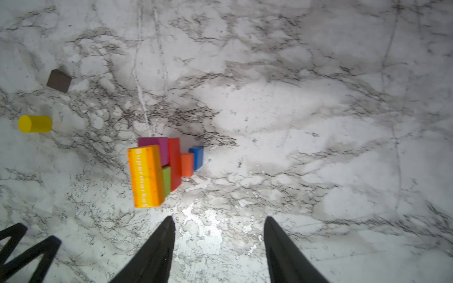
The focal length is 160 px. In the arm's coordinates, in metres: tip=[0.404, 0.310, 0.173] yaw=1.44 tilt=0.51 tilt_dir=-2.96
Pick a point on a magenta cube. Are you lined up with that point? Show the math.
Magenta cube: pixel (161, 140)
Where the gripper would land: (235, 171)
Gap right in the picture ≈ -0.074 m
Gap up in the picture ≈ 0.047 m
Picture right, in the arm's axes = (cos(yaw), sin(yaw)) = (cos(1.44), sin(1.44)) = (0.130, 0.991)
Picture up, in the arm's axes = (-sin(yaw), cos(yaw)) = (-0.991, 0.130)
Move = gap right × picture right + gap up × picture up = -0.074 × (0.130, 0.991) + 0.047 × (-0.991, 0.130) = (-0.056, -0.067) m
Target = tip + move = (0.404, 0.310) + (-0.056, -0.067) = (0.348, 0.243) m
Length of the move = √((-0.056)² + (-0.067)²) = 0.087 m
Lined up (within 0.02 m)? 0.087 ≥ 0.02, so no
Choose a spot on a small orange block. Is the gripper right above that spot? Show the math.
Small orange block: pixel (186, 156)
Where the gripper would land: (235, 171)
Gap right in the picture ≈ -0.062 m
Gap up in the picture ≈ 0.026 m
Picture right, in the arm's axes = (cos(yaw), sin(yaw)) = (cos(1.44), sin(1.44)) = (0.130, 0.991)
Picture up, in the arm's axes = (-sin(yaw), cos(yaw)) = (-0.991, 0.130)
Move = gap right × picture right + gap up × picture up = -0.062 × (0.130, 0.991) + 0.026 × (-0.991, 0.130) = (-0.034, -0.058) m
Target = tip + move = (0.404, 0.310) + (-0.034, -0.058) = (0.370, 0.252) m
Length of the move = √((-0.034)² + (-0.058)²) = 0.067 m
Lined up (within 0.02 m)? 0.067 ≥ 0.02, so no
